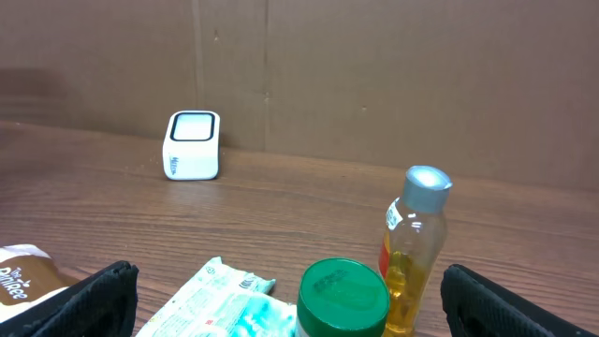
is the small white scanner more than 8.7 inches across

Nope

compared to the jar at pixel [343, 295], is the small white scanner closer to or farther from the camera?

farther

Which way, closer to the camera or farther from it, must the small white scanner be carried to arrive at the white printed label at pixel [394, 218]?

closer

For a robot that picked up the small white scanner, which way would it carry it to reach the white printed label, left or right in the frame?

right

If the robot picked up the small white scanner, which way would it have to carry it in the image to reach the jar, down or up?

down

Tell me whether the white printed label needs to go down or up in the image to reach the small white scanner.

up

